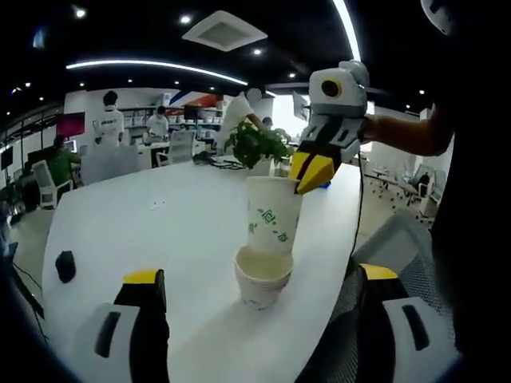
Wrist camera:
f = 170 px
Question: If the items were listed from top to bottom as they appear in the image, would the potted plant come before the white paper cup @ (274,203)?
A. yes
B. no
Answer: A

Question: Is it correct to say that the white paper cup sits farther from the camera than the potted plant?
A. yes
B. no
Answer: B

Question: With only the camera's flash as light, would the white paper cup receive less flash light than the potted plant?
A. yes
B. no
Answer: B

